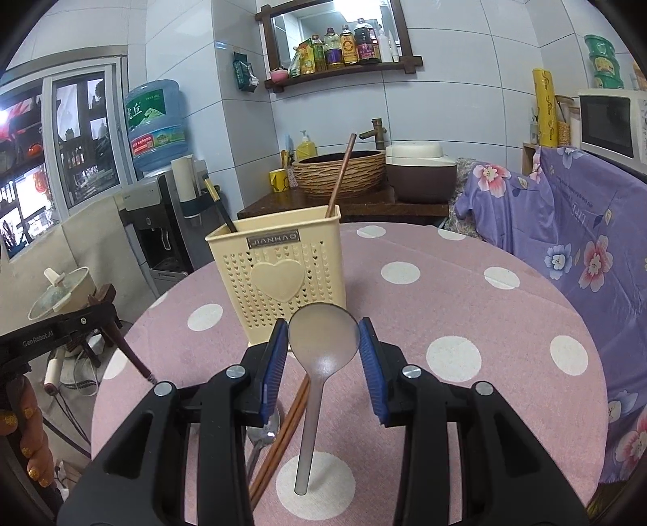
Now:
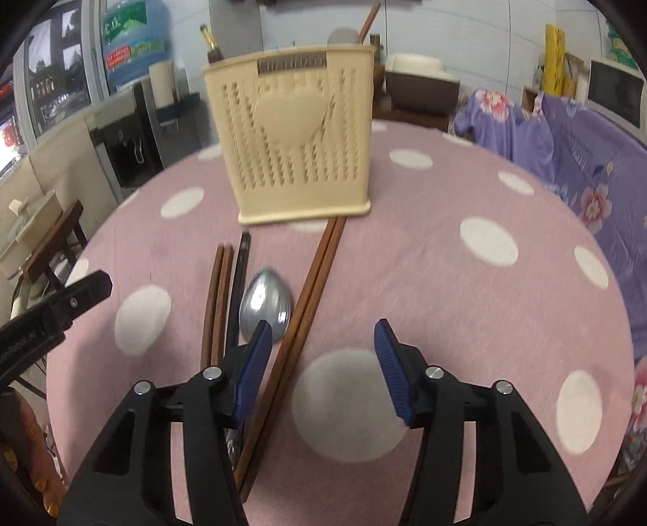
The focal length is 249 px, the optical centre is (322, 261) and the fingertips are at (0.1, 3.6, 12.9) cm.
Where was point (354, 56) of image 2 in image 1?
[321, 227]
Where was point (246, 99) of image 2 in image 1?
[242, 267]
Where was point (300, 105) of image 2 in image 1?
[283, 271]
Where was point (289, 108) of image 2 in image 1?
[275, 274]
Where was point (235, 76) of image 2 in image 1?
[231, 249]
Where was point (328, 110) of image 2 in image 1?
[305, 274]
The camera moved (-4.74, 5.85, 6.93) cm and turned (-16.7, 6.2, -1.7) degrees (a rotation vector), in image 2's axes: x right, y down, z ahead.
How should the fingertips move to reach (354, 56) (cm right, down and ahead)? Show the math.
Same point in image 1: (321, 227)
Lens distortion: too large to triangulate
Estimated depth ≈ 13.8 cm
Right of the camera ≈ 2.3 cm
Down from the camera ≈ -15.4 cm
Offset = (right, down, depth) - fingertips = (2.3, -15.4, 13.8) - (0.1, 3.6, 12.9) = (2.2, -19.0, 0.9) cm
If I closed now, would that point be between the fingertips? no
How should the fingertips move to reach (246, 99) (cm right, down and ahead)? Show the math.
Same point in image 1: (242, 267)
Lens distortion: too large to triangulate
Estimated depth ≈ 15.5 cm
Right of the camera ≈ -5.9 cm
Down from the camera ≈ -12.4 cm
Offset = (right, down, depth) - fingertips = (-5.9, -12.4, 15.5) - (0.1, 3.6, 12.9) = (-6.0, -16.0, 2.6) cm
If I closed now, would that point be between the fingertips? no
